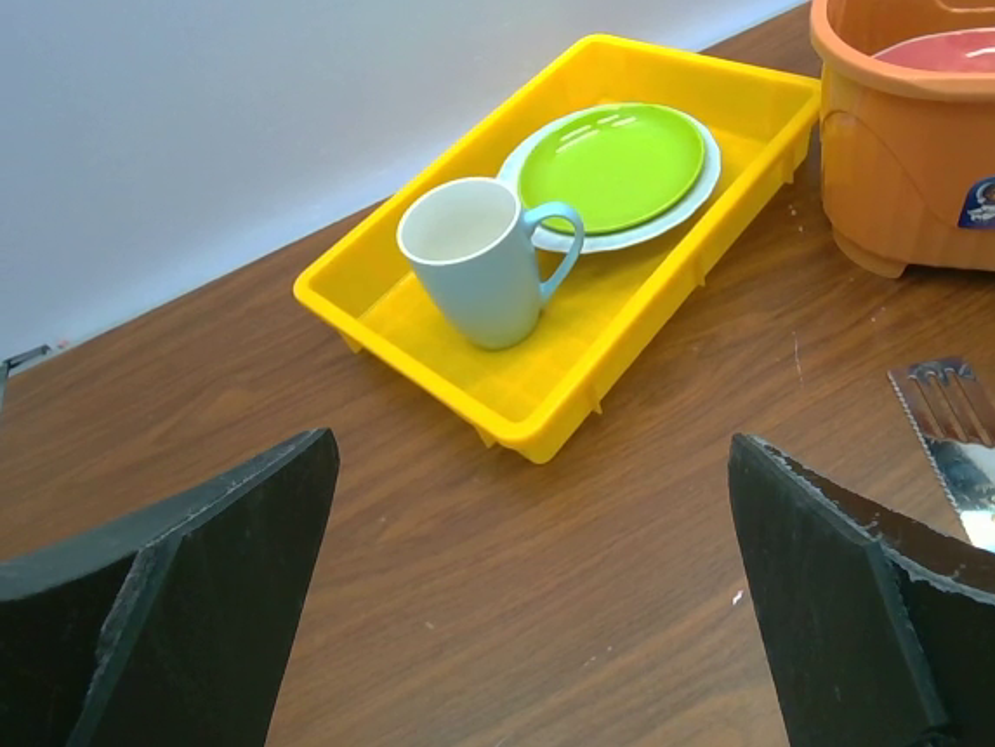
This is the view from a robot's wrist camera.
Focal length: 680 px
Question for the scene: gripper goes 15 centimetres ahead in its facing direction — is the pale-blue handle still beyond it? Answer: yes
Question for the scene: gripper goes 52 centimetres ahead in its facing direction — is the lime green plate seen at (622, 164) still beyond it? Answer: no
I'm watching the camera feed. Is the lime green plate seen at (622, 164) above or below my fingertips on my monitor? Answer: above
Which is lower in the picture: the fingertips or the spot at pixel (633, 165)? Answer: the fingertips
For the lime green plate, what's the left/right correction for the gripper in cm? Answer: 5.5 centimetres to the right
